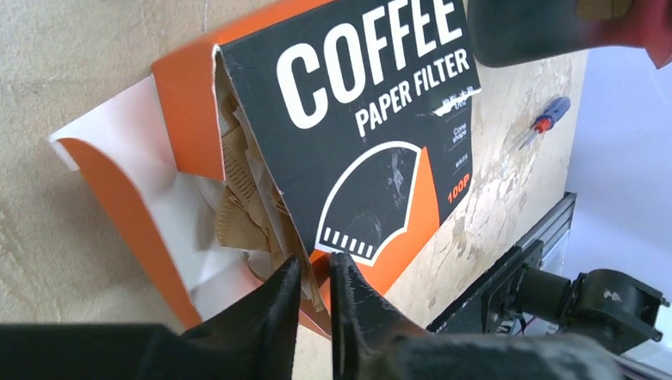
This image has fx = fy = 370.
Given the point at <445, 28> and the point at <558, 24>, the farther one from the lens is the point at <558, 24>.
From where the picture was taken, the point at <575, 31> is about 25.1 centimeters away.
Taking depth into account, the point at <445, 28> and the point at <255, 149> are 11.0 centimeters apart.
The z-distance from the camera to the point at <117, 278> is 14.1 centimeters.
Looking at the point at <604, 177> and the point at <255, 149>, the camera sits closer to the point at <255, 149>.
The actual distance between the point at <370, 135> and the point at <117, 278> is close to 11.2 centimeters.
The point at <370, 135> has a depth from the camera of 14.9 centimeters.
